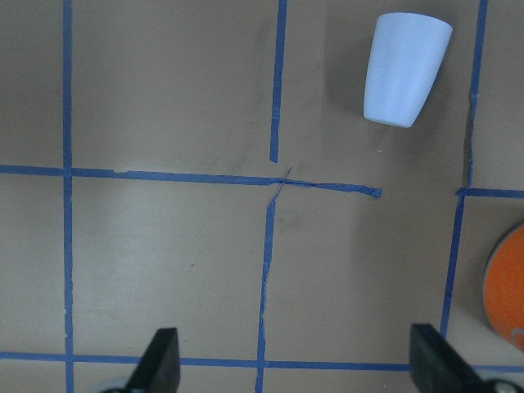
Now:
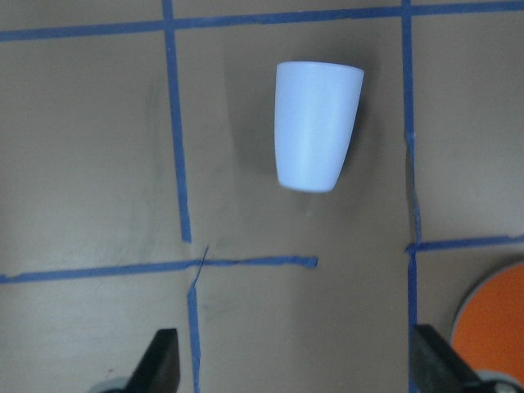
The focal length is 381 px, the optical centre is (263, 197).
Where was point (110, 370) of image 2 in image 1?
[192, 265]
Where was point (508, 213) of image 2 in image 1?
out of view
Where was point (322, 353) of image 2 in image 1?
[374, 273]
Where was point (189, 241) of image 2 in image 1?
[275, 161]
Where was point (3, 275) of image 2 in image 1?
[111, 170]
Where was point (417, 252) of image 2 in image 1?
[466, 196]
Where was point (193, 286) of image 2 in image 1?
[273, 200]
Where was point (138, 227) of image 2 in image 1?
[234, 143]
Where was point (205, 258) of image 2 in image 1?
[287, 177]
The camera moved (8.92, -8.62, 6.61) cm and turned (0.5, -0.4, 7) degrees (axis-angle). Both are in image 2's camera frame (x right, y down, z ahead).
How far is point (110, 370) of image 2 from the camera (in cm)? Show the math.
In image 1: (192, 265)
Lens distortion: small
Without the rotation = (192, 265) rotated by (-0.5, 0.4, -7) degrees = (204, 276)
Disparity in x = 204 - 110 = 94 px
Pixels from centre = 204 - 263 = -59 px
Depth = (focal length × move right - pixels from centre × move ahead) / disparity = (381 × 8.92 - (-59) × 6.61) / 94 = (3398.52 - (-389.99)) / 94 = 3788.51 / 94 = 40.3 cm
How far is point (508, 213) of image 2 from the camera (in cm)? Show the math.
In image 1: out of view, so can't triangulate
Depth ≈ 40.2 cm
